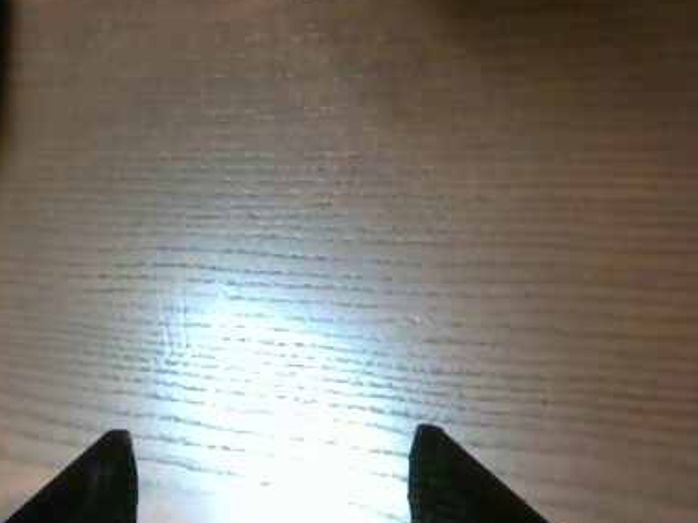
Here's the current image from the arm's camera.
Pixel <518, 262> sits 19.4cm from the camera.
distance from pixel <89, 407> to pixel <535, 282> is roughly 16.7cm
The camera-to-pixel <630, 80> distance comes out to 17.9cm.
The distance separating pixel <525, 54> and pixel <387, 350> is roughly 10.0cm.
